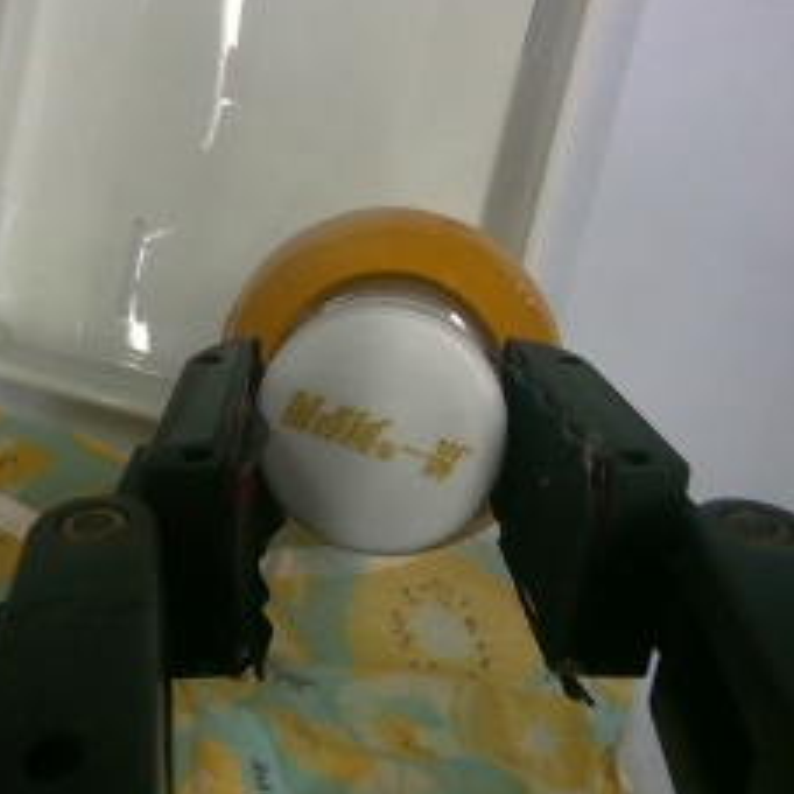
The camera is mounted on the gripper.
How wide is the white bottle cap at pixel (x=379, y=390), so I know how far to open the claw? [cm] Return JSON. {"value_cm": 2.9}
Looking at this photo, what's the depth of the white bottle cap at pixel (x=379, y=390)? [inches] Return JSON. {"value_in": 3.6}
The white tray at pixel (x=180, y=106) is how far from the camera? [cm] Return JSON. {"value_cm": 26.6}
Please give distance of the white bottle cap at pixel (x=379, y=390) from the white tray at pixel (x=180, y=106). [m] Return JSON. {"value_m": 0.207}
